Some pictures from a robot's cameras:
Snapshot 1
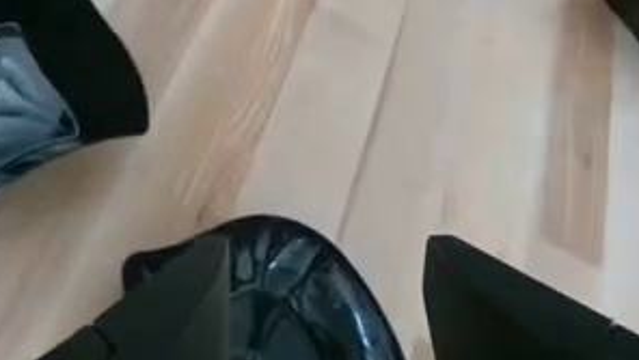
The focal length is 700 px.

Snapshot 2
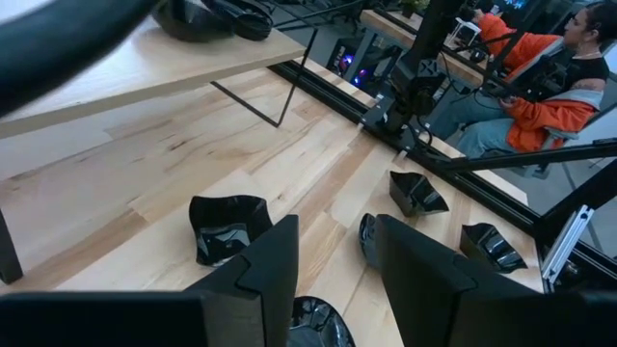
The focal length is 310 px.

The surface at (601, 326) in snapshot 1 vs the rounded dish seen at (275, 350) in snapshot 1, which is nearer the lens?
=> the surface at (601, 326) in snapshot 1
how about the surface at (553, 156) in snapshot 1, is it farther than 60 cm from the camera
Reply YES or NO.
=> NO
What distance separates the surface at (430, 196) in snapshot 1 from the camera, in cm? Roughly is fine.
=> around 32 cm
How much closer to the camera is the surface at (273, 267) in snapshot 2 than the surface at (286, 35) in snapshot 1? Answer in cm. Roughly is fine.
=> 25 cm
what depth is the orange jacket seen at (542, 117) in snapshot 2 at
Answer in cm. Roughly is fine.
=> around 172 cm
